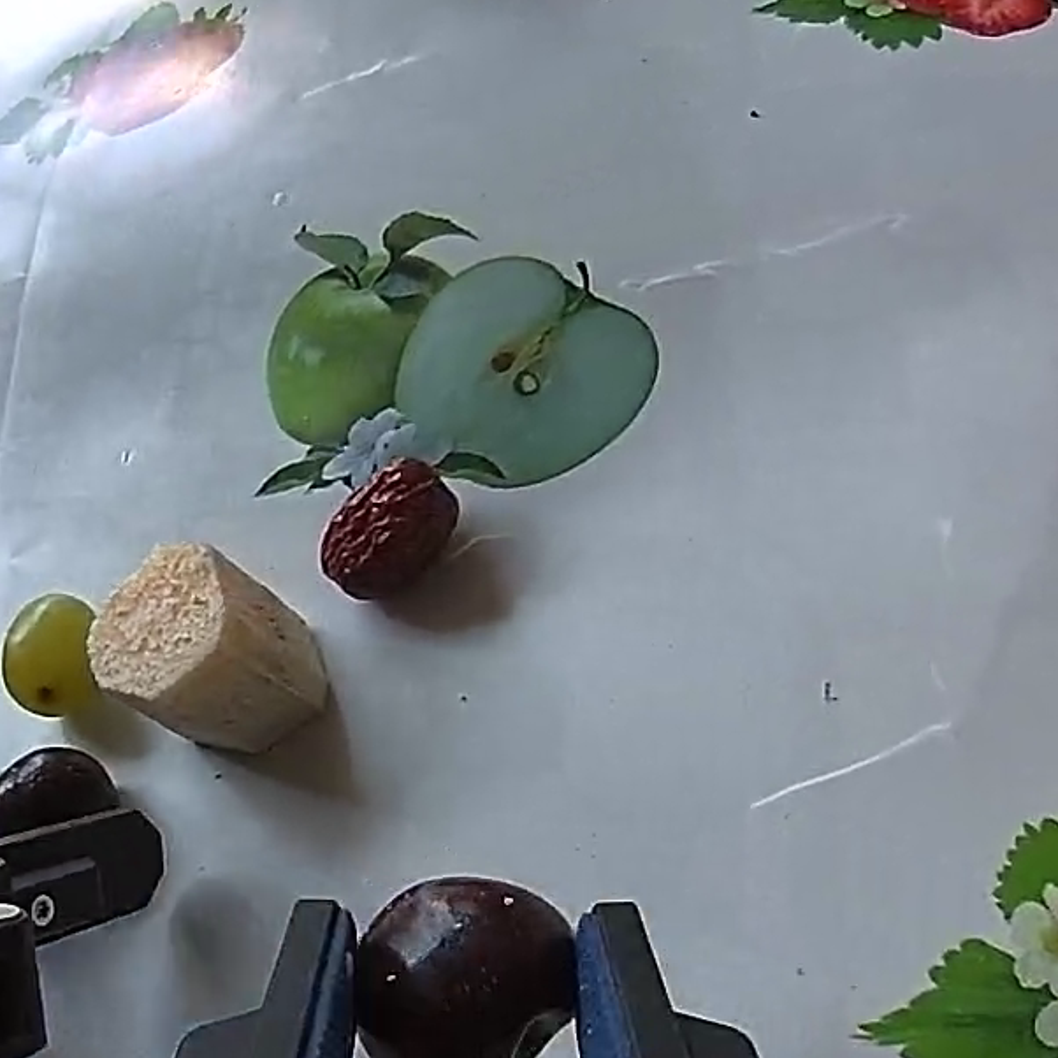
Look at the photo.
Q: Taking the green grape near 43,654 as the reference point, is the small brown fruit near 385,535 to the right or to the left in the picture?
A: right
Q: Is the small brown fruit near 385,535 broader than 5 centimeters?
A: nope
